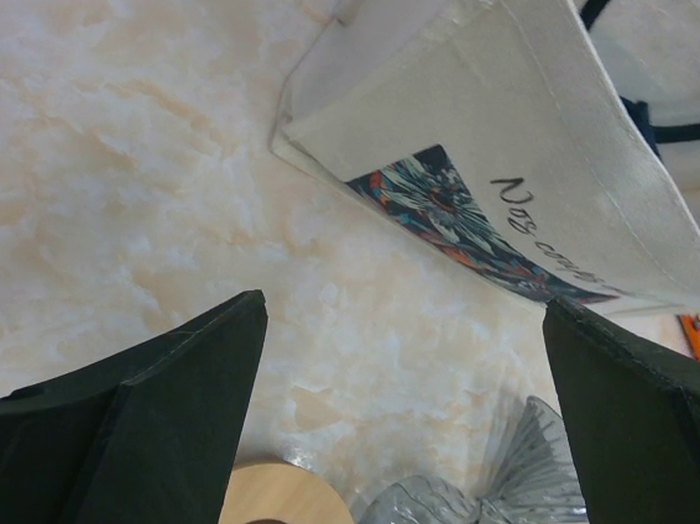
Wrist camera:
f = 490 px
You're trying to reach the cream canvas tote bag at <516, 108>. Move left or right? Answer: Right
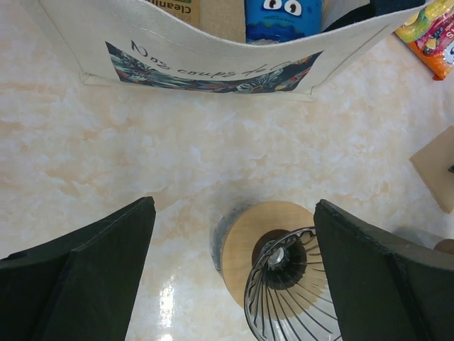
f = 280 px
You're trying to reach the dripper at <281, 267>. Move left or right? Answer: Right
